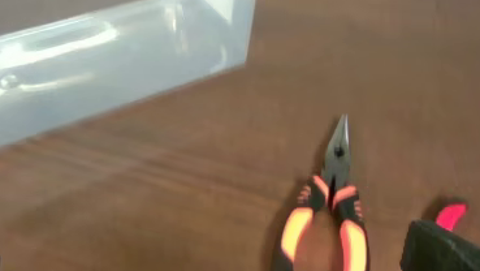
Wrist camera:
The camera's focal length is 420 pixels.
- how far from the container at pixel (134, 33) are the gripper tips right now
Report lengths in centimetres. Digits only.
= 24.3
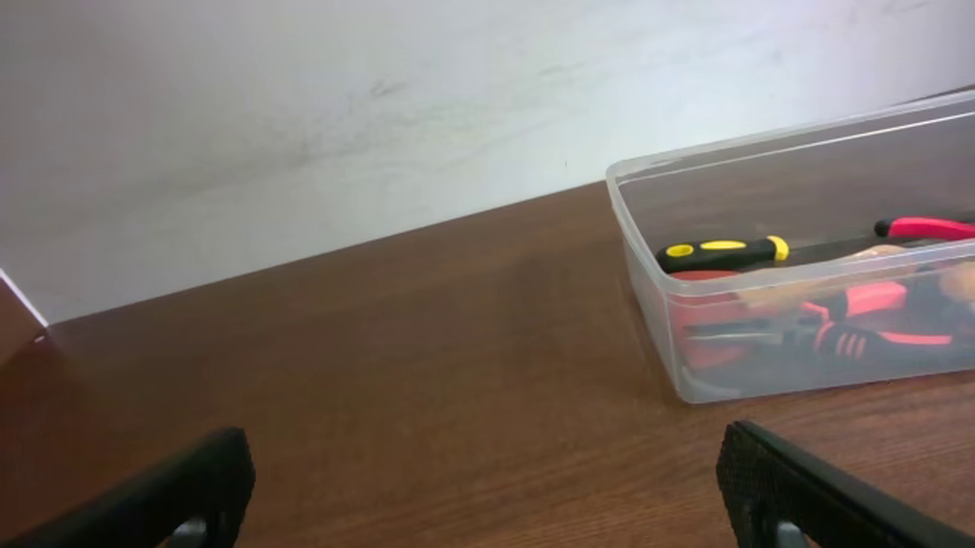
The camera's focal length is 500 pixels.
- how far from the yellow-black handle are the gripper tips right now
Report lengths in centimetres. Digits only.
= 35.6
